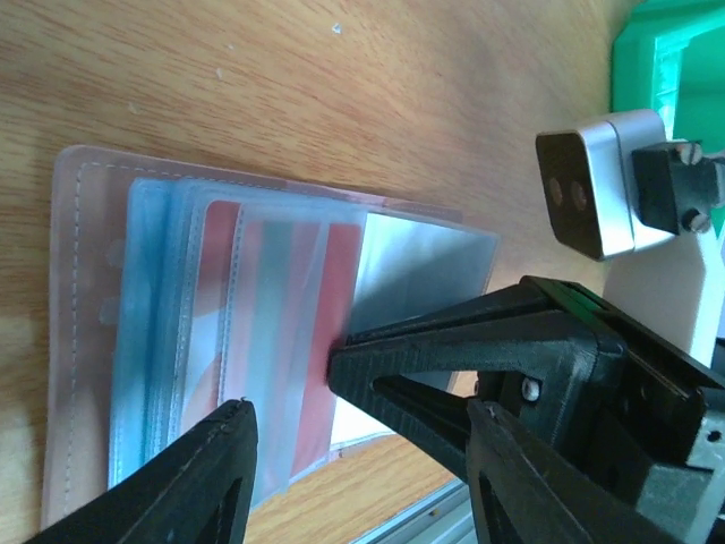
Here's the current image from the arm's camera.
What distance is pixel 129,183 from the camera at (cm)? 9.8 centimeters
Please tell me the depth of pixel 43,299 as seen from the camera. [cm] 9.2 centimeters
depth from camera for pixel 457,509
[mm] 305 millimeters
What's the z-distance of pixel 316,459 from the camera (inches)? 5.8 inches
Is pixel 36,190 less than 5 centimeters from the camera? no
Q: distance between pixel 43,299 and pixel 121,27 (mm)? 59 millimeters
